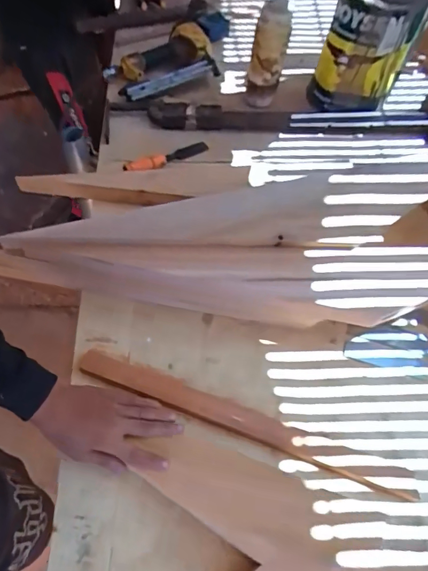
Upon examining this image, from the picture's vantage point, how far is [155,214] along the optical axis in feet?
1.886

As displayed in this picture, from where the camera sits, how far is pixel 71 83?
3.616 ft

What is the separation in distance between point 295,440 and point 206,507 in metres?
0.147

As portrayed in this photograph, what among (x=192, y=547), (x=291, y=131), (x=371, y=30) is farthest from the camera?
(x=291, y=131)

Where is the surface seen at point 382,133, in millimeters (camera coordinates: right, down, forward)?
(323, -289, 921)

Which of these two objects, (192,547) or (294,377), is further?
(294,377)

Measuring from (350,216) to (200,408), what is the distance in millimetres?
335

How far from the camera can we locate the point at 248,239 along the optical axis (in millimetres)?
593

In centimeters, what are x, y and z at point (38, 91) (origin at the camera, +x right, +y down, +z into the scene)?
(-49.4, -52.4, 114.5)

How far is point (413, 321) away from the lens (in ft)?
2.215

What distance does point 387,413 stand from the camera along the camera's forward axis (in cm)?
58.9

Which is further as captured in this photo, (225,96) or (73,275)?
(225,96)

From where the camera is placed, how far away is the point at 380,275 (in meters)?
0.598

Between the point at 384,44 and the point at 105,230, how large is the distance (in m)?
0.619

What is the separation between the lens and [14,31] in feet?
3.413

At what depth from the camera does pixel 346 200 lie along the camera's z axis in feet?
2.030

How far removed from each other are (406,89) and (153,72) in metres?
0.565

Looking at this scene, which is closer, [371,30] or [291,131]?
[371,30]

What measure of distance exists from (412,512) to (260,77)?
2.632ft

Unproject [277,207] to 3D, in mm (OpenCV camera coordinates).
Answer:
(80, -99, 595)

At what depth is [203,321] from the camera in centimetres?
64.6

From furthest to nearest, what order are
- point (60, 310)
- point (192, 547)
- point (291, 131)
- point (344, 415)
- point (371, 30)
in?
point (60, 310)
point (291, 131)
point (371, 30)
point (344, 415)
point (192, 547)

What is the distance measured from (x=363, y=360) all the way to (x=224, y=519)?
1.025ft
